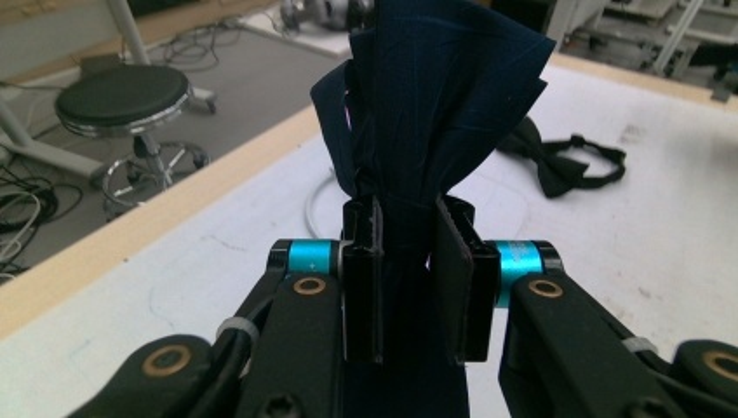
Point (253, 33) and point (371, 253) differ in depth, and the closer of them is point (371, 253).
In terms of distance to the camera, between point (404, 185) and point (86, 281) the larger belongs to point (86, 281).
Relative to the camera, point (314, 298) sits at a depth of 0.064 m.
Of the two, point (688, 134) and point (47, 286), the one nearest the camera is point (47, 286).
